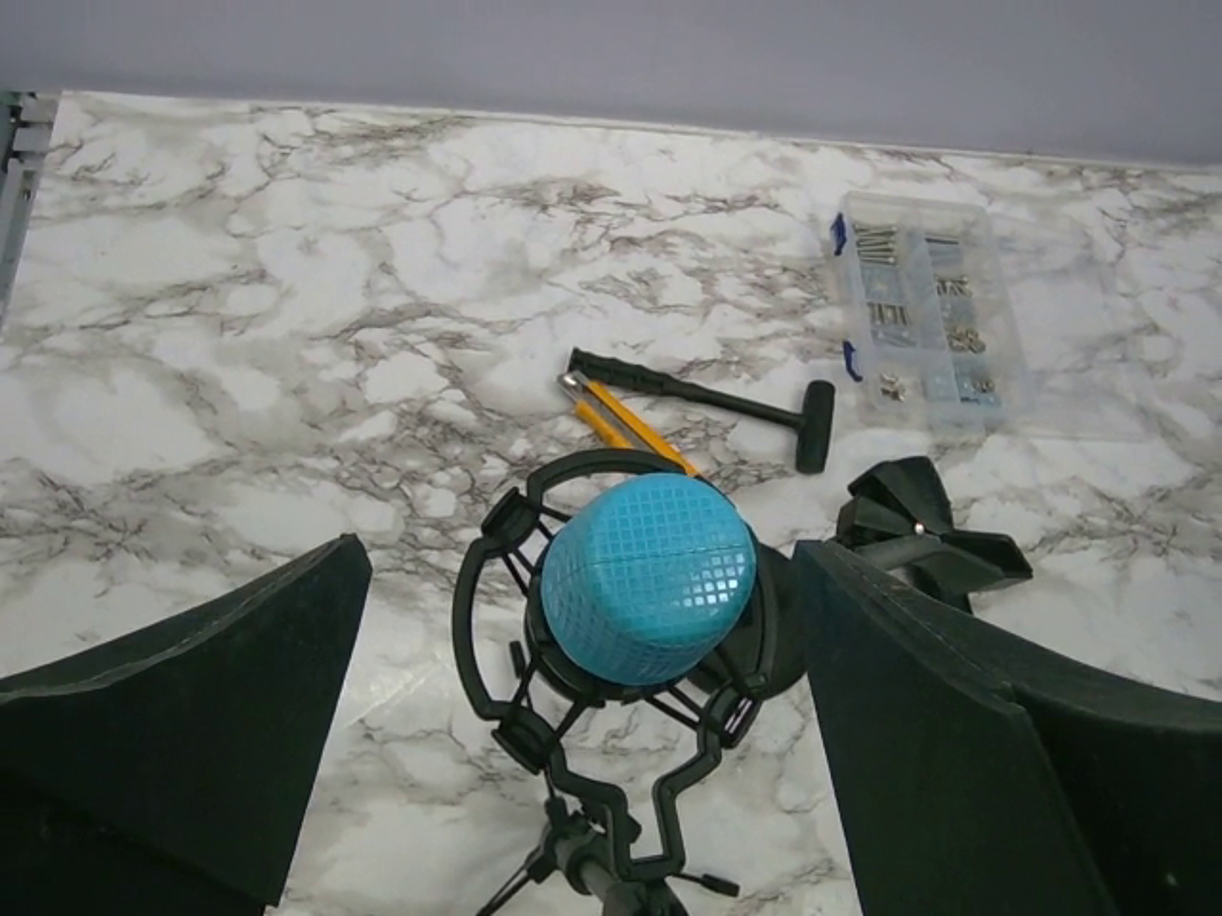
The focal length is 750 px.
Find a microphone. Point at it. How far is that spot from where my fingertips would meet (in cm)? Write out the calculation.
Where the fingertips would meet: at (584, 561), depth: about 14.9 cm
Microphone: at (646, 582), depth: about 14.6 cm
Forward = object depth - fingertip depth = 14.6 - 14.9 = -0.3 cm
Right of the fingertips: about 1.2 cm
Down from the fingertips: about 0.4 cm
Total distance = sqrt(forward^2 + right^2 + down^2) = sqrt((-0.3)^2 + 1.2^2 + 0.4^2) = 1.3 cm
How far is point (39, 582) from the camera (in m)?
0.450
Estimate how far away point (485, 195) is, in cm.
60.8
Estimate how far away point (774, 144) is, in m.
0.682
